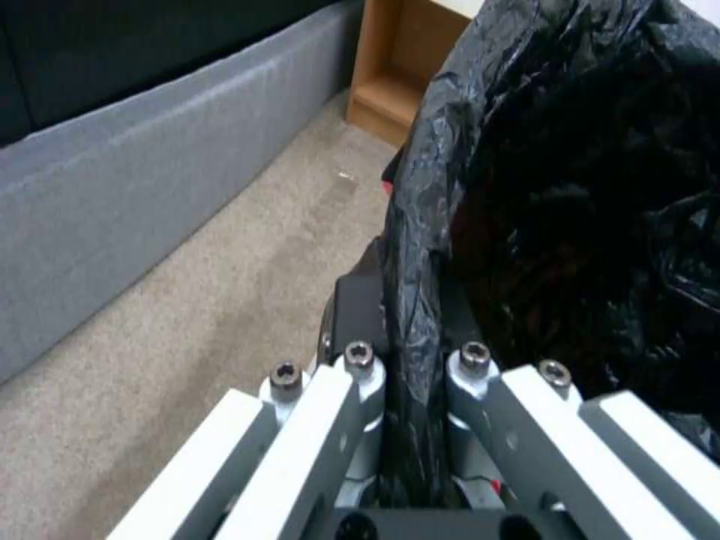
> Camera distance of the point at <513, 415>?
3.0in
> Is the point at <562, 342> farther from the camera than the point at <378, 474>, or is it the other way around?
The point at <562, 342>
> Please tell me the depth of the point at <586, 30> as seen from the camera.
5.8in
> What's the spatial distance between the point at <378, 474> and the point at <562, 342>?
6.4in
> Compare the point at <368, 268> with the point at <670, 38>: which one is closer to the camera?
The point at <368, 268>
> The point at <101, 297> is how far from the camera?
18.6in
